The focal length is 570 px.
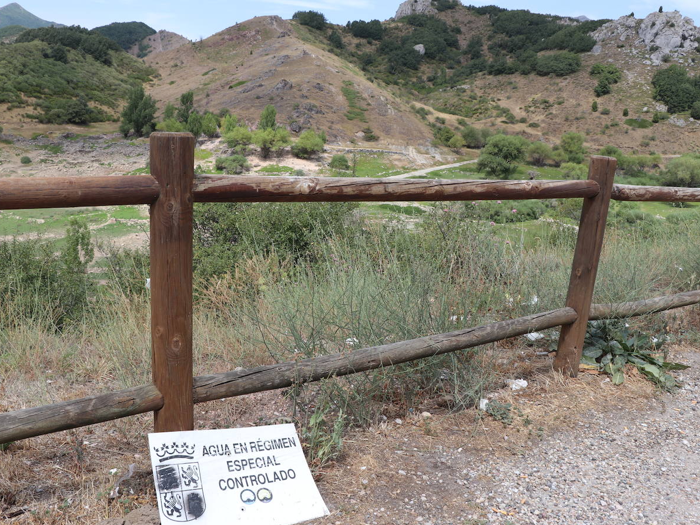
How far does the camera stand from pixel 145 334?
3.87 meters

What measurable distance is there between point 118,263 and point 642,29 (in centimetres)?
8333

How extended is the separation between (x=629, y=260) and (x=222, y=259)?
185 inches

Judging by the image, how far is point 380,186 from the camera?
8.31ft

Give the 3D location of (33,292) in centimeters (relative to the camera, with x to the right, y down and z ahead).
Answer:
(-376, 36, 678)

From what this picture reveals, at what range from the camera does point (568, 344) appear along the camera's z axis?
3479 millimetres

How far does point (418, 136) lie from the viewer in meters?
42.3

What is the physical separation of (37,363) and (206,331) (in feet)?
3.69

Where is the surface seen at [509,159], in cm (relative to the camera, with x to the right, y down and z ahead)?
(961, -624, 3398)

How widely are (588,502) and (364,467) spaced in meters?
0.95

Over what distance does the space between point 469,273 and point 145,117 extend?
46.8 meters

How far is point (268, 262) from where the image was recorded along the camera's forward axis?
180 inches

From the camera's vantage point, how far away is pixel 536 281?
13.1 ft

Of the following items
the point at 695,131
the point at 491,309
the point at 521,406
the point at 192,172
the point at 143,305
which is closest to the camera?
the point at 192,172

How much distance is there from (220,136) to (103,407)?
33.7m

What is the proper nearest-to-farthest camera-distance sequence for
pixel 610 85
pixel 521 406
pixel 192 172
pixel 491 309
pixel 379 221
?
pixel 192 172 → pixel 521 406 → pixel 491 309 → pixel 379 221 → pixel 610 85

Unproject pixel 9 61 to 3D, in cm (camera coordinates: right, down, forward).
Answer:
(-3762, -2219, 6306)

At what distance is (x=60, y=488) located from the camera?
2279 millimetres

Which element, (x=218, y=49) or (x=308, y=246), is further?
(x=218, y=49)

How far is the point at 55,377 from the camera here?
12.3 feet

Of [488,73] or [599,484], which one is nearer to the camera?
[599,484]

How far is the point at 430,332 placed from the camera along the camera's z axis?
124 inches

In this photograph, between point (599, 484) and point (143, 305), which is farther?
point (143, 305)
